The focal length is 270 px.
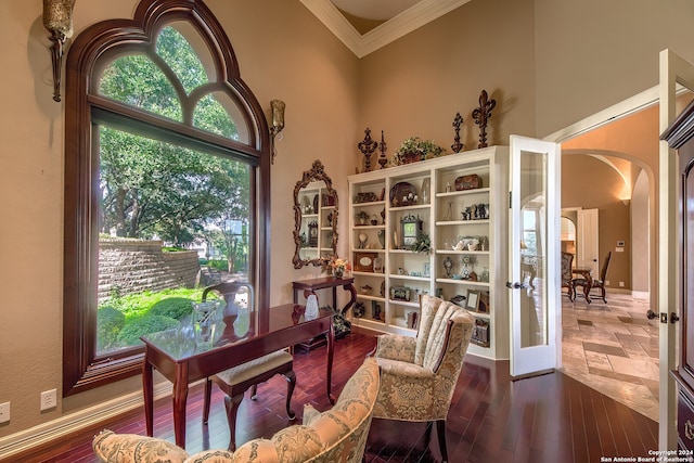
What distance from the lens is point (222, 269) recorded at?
9.86 ft

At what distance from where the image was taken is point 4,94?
174cm

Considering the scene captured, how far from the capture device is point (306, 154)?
3.84 m

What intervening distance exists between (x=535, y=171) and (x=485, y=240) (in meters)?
0.96

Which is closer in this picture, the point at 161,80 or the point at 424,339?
the point at 424,339

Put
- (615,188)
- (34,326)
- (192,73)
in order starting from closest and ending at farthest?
(34,326) → (192,73) → (615,188)

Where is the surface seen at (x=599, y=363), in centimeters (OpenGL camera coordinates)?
(288, -151, -313)

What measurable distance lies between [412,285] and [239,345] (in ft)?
9.81

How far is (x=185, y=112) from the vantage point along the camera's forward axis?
265 centimetres

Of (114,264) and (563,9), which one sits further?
(563,9)

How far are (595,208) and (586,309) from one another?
359 cm

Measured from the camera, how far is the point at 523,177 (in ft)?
9.91

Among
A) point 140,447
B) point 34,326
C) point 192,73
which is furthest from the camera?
point 192,73

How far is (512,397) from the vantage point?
2451mm

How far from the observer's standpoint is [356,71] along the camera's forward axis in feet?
15.9

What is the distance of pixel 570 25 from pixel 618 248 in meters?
7.36

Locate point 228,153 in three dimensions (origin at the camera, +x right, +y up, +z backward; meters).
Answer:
(-1.30, 0.86, -3.01)

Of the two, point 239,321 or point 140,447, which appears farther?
point 239,321

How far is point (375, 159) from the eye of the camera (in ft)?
15.4

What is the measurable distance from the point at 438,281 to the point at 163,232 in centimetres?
324

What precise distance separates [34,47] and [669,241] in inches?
161

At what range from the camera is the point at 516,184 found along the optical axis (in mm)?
2930

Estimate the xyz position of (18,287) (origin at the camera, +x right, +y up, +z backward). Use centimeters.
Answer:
(-211, -36, -176)
